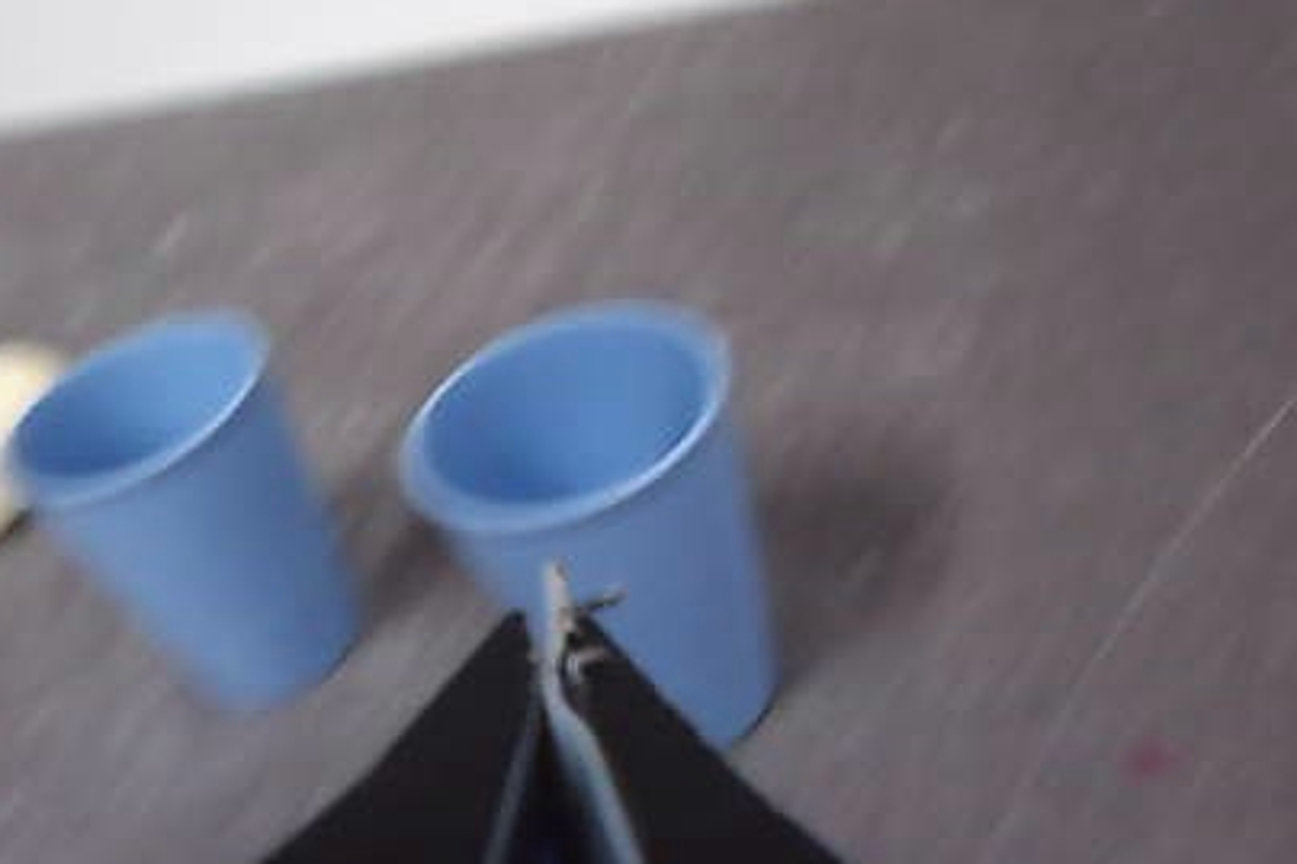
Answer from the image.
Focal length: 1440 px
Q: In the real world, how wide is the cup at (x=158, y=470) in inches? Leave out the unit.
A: 2.8
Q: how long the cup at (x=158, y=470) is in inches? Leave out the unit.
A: 4.8
